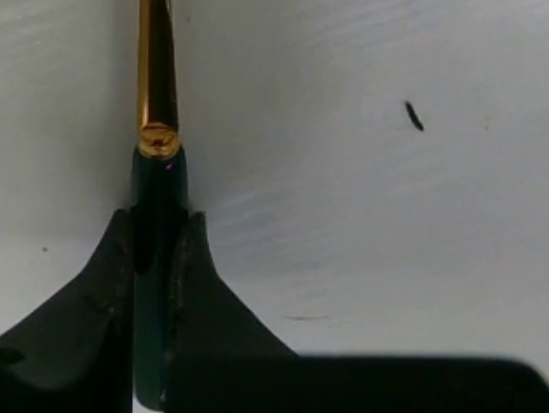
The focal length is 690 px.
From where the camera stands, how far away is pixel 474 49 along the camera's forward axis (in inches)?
5.14

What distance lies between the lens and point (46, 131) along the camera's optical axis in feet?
0.424

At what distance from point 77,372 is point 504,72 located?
0.101 metres

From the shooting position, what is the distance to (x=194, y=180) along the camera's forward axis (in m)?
0.142

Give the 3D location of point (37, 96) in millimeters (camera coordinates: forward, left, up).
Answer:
(124, 45, 21)

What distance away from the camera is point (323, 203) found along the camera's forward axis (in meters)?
0.151

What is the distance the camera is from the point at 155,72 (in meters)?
0.117

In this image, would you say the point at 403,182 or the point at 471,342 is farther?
the point at 471,342

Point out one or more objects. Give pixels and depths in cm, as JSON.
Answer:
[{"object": "gold spoon", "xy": [155, 20], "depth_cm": 11.1}]

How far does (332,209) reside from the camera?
153mm

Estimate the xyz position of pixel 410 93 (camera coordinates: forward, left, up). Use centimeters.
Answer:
(13.5, -2.6, 2.2)

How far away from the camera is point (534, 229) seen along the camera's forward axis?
16.5cm

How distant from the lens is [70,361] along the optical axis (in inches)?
2.87

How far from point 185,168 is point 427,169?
51mm

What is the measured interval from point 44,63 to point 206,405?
0.101m

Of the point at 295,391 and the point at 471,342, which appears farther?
the point at 471,342

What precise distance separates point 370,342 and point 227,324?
10.5 centimetres

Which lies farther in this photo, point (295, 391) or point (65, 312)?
point (65, 312)
